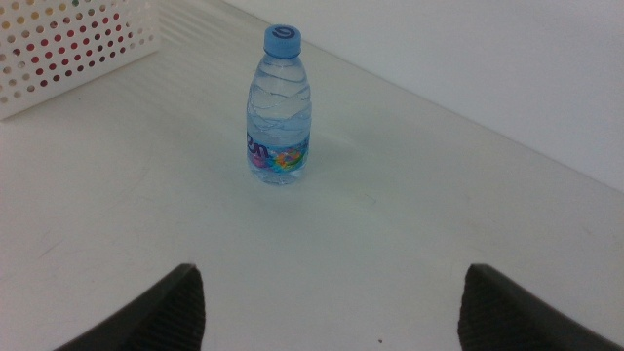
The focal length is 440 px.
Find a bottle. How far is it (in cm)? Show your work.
Position in the image: (280, 110)
Endpoints: (247, 104), (311, 104)
Apparent size = 311 - 247 = 64 px
Real size ≈ 6.2 cm
Depth = focal length × real size / apparent size = 440 × 6.2 / 64 = 42.6 cm
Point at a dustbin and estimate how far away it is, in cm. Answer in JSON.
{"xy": [67, 44], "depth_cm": 53.6}
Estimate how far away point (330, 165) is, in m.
0.524
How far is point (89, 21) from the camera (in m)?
0.543
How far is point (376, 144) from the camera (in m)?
0.558
